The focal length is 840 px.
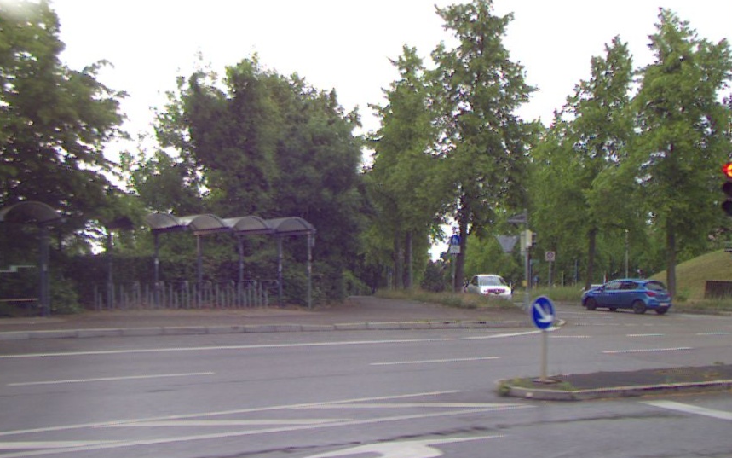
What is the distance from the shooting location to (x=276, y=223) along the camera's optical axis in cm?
2742

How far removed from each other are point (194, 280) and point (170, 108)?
650 cm

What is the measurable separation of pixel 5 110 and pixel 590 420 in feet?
52.5

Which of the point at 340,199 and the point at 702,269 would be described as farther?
the point at 702,269

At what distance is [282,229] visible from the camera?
98.9 feet

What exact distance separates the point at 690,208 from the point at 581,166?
871 centimetres

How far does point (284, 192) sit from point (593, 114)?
24931mm

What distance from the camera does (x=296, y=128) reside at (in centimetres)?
3125

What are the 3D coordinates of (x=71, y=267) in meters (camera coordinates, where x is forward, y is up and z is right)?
(23.83, -1.06, -8.66)

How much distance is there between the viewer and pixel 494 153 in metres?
35.5

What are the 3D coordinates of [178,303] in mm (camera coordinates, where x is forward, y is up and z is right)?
(24405, -2113, -5591)

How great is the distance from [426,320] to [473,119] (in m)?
13.5

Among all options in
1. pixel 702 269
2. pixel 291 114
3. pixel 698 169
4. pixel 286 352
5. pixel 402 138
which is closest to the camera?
pixel 286 352

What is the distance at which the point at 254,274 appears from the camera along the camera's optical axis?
27484 millimetres

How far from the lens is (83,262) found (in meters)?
24.1

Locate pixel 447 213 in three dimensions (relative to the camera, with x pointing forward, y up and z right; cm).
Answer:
(3504, 56, 325)

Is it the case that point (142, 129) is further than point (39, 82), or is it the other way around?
point (142, 129)

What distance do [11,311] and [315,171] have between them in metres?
12.5

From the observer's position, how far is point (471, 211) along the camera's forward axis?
36682 mm

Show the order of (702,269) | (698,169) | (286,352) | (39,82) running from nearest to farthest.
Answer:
(286,352) < (39,82) < (698,169) < (702,269)

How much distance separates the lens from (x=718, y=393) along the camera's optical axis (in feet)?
36.2

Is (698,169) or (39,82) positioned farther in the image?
(698,169)

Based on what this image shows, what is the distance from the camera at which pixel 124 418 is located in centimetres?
766
